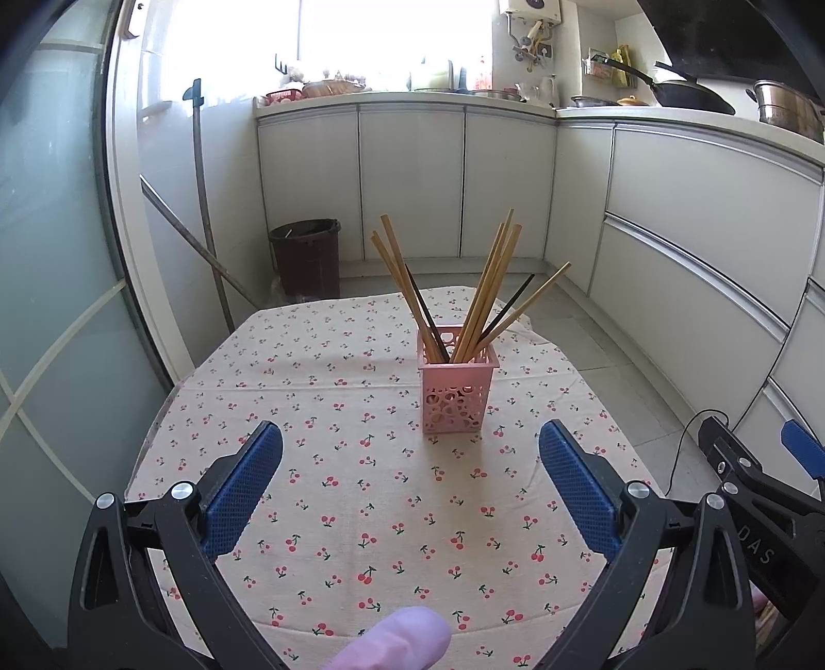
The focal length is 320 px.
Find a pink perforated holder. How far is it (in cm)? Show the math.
Location: (454, 389)
Edges: (421, 382), (491, 380)
Span in pixels = sqrt((491 - 421)**2 + (382 - 380)**2) = 70 px
Physical span ~ 6.9 cm
Depth = focal length * physical span / span in pixels = 320 * 6.9 / 70 = 31.5 cm
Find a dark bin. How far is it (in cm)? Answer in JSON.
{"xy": [304, 247], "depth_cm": 95.6}
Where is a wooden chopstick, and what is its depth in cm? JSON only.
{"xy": [508, 322], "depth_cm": 29.4}
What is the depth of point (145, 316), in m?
0.353
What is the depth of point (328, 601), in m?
0.189
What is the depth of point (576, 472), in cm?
7.5
